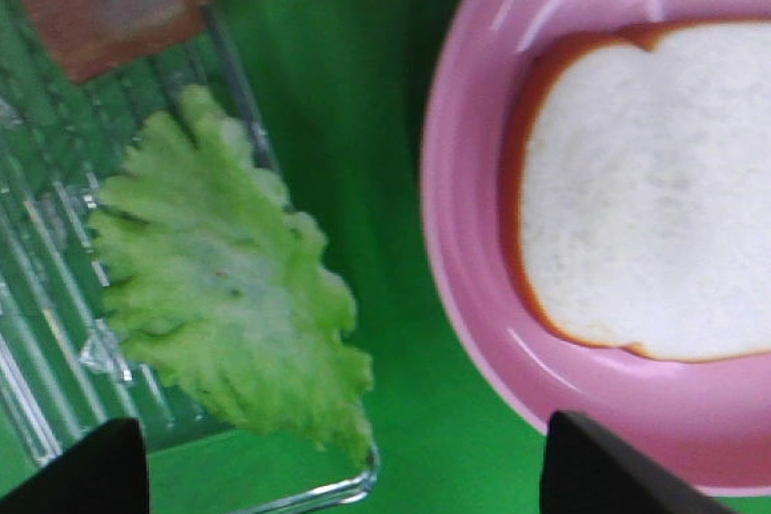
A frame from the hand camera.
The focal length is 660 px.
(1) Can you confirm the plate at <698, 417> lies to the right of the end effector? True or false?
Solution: True.
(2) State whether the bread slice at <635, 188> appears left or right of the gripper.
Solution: Going by the photo, right.
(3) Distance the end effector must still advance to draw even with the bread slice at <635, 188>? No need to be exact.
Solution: About 8 cm, forward only.
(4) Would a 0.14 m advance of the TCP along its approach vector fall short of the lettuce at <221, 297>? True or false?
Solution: False.
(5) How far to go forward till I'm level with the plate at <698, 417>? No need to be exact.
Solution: Around 9 cm to go.
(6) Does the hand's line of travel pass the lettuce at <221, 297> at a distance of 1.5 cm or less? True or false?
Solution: False.
